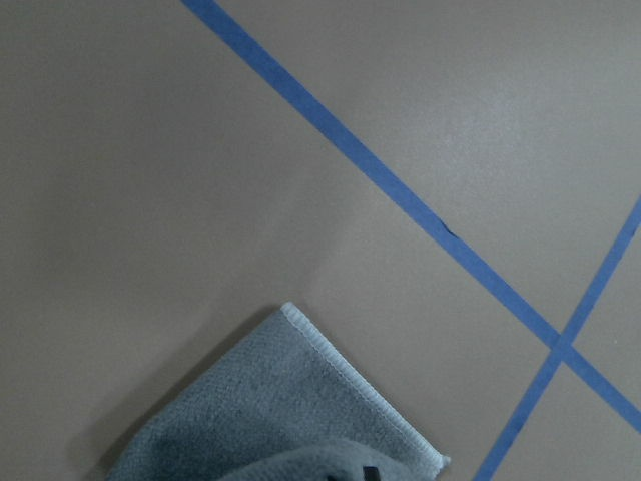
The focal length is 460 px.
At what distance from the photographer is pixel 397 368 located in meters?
0.227

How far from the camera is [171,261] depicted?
7.66 inches

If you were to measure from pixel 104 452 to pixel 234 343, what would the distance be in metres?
0.067

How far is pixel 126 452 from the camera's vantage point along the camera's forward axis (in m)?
0.188

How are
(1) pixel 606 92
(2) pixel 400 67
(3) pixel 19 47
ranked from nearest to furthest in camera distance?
(3) pixel 19 47
(2) pixel 400 67
(1) pixel 606 92

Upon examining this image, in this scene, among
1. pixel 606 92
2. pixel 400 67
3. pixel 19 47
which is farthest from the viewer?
pixel 606 92

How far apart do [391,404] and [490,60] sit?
0.596 ft

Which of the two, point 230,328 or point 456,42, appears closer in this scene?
point 230,328

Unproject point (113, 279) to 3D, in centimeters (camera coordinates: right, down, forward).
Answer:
(-8.4, 1.5, 18.8)

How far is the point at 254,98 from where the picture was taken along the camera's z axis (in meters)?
0.204

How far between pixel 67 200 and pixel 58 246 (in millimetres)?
18

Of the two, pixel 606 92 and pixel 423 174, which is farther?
pixel 606 92

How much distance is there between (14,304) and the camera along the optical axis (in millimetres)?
177

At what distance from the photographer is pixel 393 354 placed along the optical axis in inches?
8.91

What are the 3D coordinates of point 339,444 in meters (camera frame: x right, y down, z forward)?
(0.008, 0.088, 0.202)

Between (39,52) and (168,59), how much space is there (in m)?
0.048

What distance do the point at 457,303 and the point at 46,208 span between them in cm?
19.0

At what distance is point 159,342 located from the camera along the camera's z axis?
194mm

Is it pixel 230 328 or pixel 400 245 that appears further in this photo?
pixel 400 245

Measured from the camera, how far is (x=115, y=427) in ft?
0.620

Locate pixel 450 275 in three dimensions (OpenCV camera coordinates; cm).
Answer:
(6.6, 1.7, 23.6)

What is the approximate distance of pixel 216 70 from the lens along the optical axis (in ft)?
0.652
